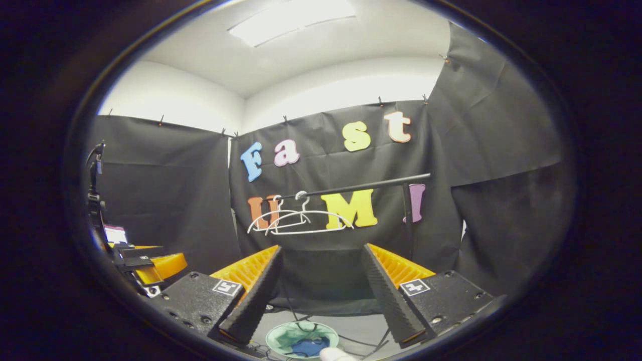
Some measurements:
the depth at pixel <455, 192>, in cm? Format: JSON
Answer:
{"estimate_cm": 69.9}
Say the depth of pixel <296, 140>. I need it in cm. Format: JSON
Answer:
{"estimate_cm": 111.9}
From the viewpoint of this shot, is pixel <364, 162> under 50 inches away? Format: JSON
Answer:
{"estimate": true}
